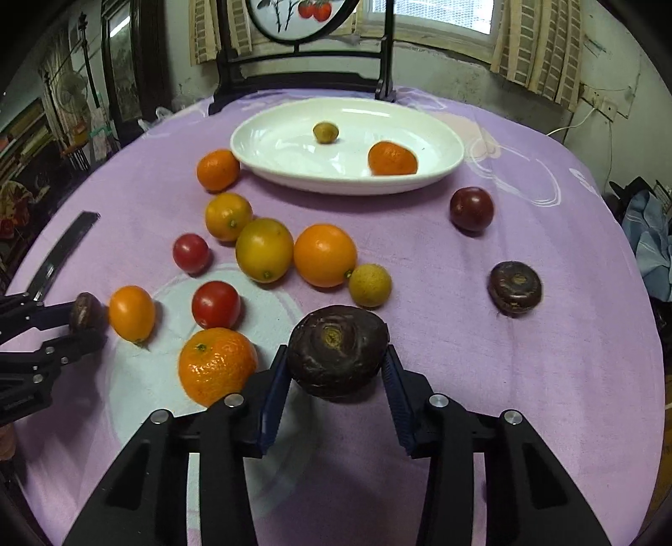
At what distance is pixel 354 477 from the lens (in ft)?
0.331

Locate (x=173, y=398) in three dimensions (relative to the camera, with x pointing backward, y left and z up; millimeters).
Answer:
(-119, 96, -66)

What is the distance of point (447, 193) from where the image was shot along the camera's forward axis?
0.734 feet

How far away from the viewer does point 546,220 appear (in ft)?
0.657

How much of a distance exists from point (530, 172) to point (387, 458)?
0.364 m

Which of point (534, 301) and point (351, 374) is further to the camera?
point (534, 301)

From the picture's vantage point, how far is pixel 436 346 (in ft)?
0.462

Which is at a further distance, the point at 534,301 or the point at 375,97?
the point at 375,97

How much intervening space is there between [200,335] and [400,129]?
0.329 m

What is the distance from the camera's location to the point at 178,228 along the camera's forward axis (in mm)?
199

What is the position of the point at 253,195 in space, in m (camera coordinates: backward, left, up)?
(-0.219, 0.077, 0.083)

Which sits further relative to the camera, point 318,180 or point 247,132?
point 247,132

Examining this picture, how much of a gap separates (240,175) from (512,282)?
10.45 inches

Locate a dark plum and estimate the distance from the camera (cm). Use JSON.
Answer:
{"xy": [471, 209], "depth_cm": 17.6}

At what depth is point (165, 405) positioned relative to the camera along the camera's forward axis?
0.380 ft

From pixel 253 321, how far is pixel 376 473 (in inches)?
4.37

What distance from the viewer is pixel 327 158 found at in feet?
0.810

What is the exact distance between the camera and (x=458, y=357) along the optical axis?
13.6cm

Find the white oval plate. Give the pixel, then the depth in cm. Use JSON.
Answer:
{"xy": [273, 147], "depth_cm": 26.5}

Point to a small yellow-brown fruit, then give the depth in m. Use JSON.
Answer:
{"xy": [326, 132], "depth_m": 0.254}
